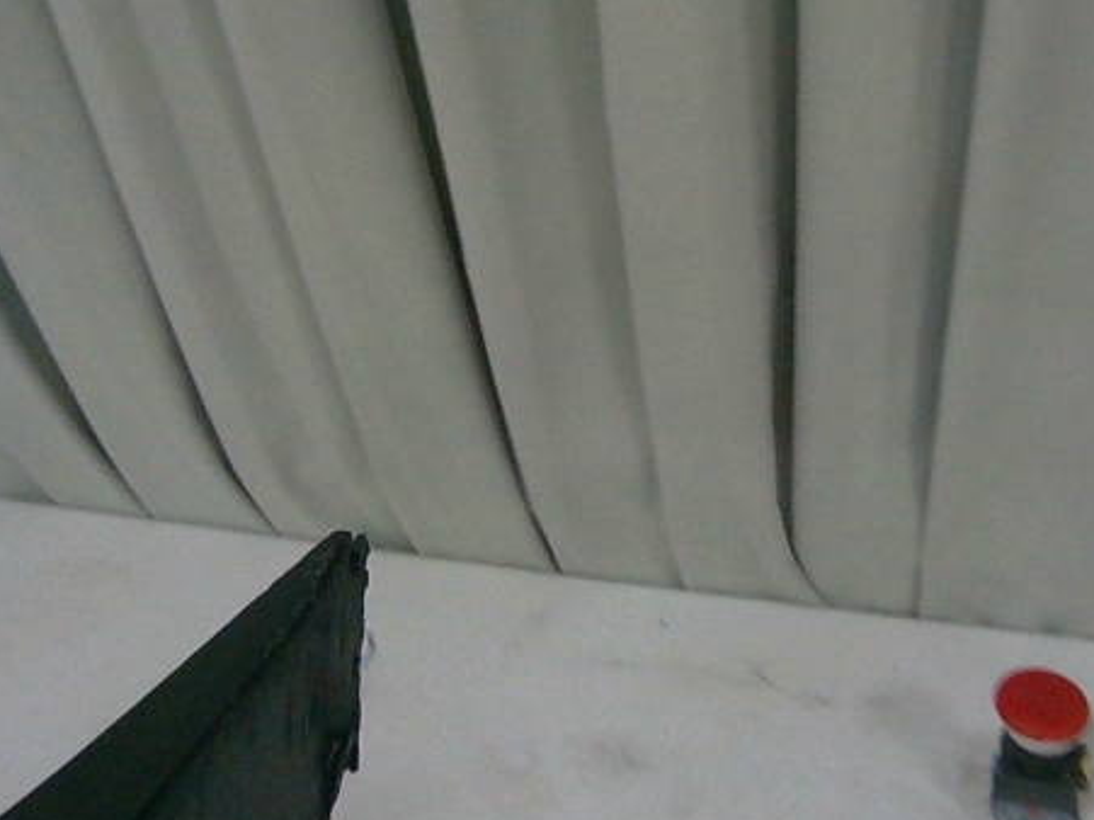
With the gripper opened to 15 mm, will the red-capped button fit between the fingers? no
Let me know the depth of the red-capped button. around 406 mm
